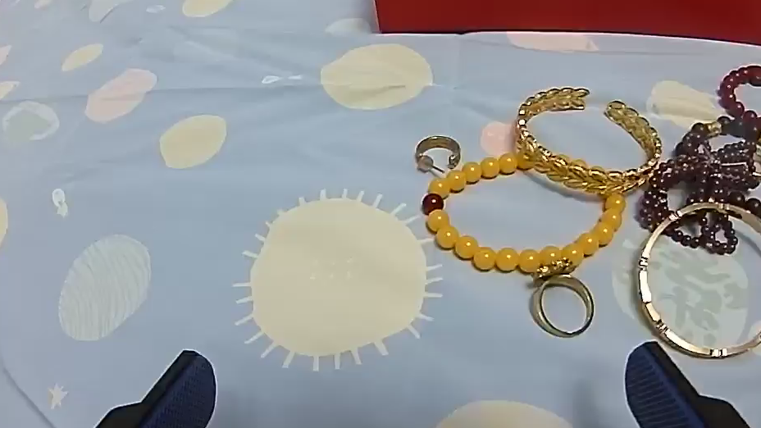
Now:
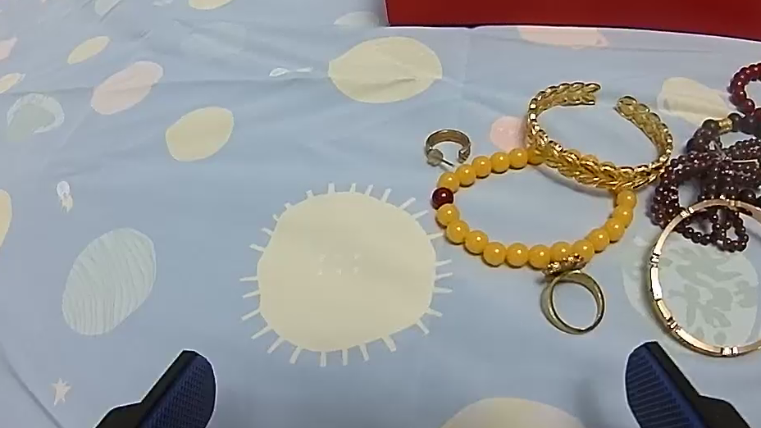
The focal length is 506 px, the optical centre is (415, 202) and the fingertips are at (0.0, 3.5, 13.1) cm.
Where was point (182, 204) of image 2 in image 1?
[176, 211]
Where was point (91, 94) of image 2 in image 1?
[85, 102]
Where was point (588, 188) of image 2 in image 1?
[577, 192]
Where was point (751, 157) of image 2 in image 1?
[740, 160]
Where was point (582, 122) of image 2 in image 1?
[572, 127]
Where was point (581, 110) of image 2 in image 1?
[570, 115]
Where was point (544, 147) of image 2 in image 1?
[533, 153]
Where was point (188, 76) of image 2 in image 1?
[181, 83]
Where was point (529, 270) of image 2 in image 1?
[518, 274]
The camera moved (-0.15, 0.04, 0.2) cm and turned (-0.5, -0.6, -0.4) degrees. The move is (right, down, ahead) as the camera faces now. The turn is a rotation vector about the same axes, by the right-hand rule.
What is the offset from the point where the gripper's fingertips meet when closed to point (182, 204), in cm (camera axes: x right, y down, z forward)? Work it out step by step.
Same point in image 1: (176, 211)
Lens distortion: too large to triangulate
Depth by eye ≈ 18.8 cm
Right of the camera ≈ -9.4 cm
Down from the camera ≈ 0.1 cm
From the fingertips = (right, down, depth) - fingertips = (-9.4, 0.1, 18.8) - (0.0, 3.5, 13.1) = (-9.4, -3.4, 5.7) cm
Would the fingertips close on that exact spot? no
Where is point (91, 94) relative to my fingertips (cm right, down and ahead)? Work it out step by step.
Same point in image 1: (85, 102)
Lens distortion: too large to triangulate
Depth by eye ≈ 24.8 cm
Right of the camera ≈ -19.1 cm
Down from the camera ≈ -6.3 cm
From the fingertips = (right, down, depth) - fingertips = (-19.1, -6.3, 24.8) - (0.0, 3.5, 13.1) = (-19.1, -9.8, 11.7) cm
Would the fingertips close on that exact spot? no
